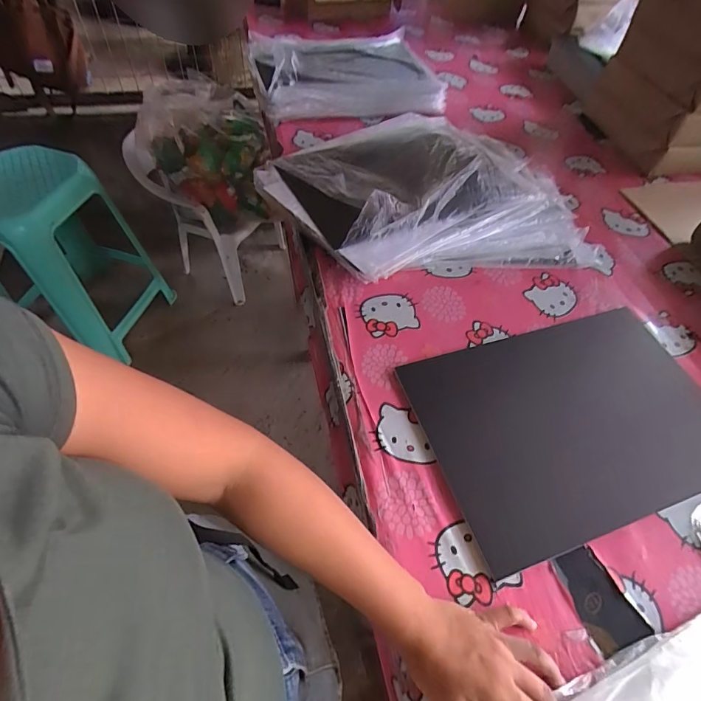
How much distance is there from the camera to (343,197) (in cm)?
68.9

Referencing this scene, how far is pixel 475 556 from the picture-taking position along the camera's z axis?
421 mm

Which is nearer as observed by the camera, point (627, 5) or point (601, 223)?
point (601, 223)

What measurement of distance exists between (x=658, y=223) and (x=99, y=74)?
1958mm

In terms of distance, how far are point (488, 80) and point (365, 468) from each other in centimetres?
104.3

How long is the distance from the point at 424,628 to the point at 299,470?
156 millimetres

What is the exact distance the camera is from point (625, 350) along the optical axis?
59.3cm

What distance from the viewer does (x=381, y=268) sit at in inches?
23.45

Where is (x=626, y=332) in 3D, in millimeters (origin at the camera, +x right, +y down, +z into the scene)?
(395, -26, 606)

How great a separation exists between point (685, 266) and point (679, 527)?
463 mm

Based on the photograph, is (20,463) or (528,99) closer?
(20,463)

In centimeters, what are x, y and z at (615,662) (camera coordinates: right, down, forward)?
(23.5, 27.7, 37.5)

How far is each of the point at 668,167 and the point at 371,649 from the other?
4.305 ft

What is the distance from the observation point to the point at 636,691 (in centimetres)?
35.2

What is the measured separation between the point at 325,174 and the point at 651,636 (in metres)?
0.74

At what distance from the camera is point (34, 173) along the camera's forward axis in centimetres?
124.0

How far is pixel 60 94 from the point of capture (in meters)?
1.47

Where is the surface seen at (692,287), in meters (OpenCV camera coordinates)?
(0.551, -0.102, 0.680)

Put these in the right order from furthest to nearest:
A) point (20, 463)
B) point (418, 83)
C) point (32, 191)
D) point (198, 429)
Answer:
point (32, 191)
point (418, 83)
point (198, 429)
point (20, 463)

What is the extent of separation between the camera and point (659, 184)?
83.5 centimetres

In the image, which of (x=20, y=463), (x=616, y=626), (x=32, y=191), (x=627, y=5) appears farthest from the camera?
(x=32, y=191)

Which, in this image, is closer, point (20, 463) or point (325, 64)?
point (20, 463)

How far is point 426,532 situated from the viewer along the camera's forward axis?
0.43m
